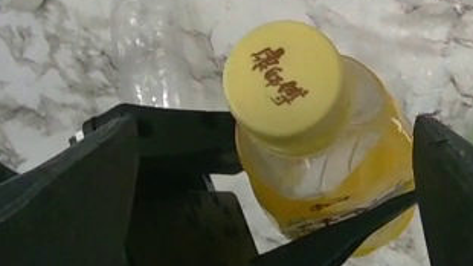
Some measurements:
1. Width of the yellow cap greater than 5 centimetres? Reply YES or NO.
NO.
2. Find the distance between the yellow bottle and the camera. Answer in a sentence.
The camera sees the yellow bottle at a depth of 14.8 centimetres.
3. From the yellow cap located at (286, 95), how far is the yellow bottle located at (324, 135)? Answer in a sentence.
The direct distance between the yellow cap located at (286, 95) and the yellow bottle located at (324, 135) works out to 1.5 centimetres.
